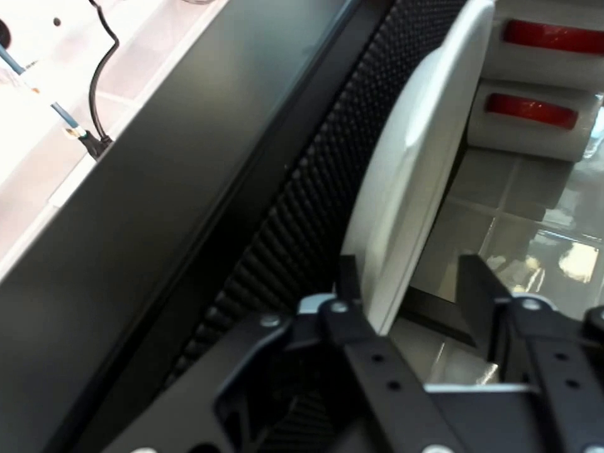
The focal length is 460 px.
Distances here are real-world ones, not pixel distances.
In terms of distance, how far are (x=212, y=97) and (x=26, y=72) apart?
493 millimetres

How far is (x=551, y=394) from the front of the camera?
0.269 feet

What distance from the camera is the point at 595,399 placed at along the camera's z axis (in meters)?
0.08

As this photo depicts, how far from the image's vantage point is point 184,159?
0.470 ft

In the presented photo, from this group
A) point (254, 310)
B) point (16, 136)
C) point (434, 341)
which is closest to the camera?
point (254, 310)

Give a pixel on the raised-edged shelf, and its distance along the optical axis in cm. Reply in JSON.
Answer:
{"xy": [167, 176], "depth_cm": 14.1}

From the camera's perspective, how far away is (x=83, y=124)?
663 millimetres

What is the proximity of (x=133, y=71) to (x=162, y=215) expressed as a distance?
66.5 centimetres

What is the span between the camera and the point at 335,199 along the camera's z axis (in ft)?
0.62

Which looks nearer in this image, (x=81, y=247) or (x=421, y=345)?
(x=81, y=247)

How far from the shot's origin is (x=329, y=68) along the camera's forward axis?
163 mm

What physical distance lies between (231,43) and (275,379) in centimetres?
11.5

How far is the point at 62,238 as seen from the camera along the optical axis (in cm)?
13.6

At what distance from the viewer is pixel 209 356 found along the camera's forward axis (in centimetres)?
10.5

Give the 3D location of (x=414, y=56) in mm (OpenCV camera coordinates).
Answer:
(54, -82, 220)

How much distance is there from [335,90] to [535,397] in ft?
0.40

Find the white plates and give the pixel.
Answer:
(409, 195)

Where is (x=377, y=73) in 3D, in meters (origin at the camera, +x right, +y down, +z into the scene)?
(0.032, -0.064, 0.192)

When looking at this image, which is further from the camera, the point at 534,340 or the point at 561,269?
the point at 561,269
